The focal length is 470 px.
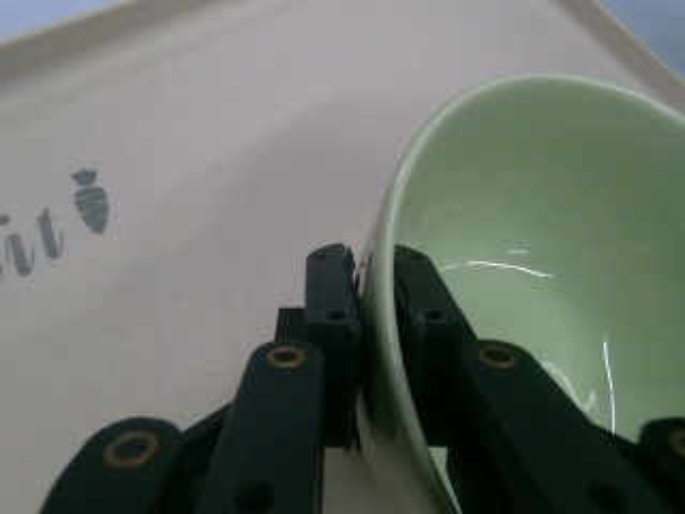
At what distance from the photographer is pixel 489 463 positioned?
0.062m

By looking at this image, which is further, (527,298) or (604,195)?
(527,298)

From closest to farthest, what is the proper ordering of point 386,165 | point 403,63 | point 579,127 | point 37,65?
1. point 579,127
2. point 37,65
3. point 386,165
4. point 403,63

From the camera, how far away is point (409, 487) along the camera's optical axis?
0.072 meters

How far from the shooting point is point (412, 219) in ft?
0.383

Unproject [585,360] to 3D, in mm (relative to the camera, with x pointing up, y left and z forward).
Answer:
(-32, -76, 148)

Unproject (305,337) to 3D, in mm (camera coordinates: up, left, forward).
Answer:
(-13, 6, 76)

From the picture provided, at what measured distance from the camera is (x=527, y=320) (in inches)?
5.82

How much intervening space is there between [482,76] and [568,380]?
0.130 metres

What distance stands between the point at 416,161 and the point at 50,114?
0.366ft

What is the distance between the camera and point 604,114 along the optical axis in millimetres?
102

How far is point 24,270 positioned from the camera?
11.3 cm

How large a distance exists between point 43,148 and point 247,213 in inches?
2.35

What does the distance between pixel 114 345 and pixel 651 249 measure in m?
0.142

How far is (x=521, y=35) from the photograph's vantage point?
0.743 feet

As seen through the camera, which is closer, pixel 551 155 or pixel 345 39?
pixel 551 155

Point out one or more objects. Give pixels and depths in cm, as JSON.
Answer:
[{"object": "bowl", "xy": [602, 247], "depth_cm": 13.5}, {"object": "tray", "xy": [185, 138], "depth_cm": 14.3}]

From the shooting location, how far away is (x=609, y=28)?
0.242 m
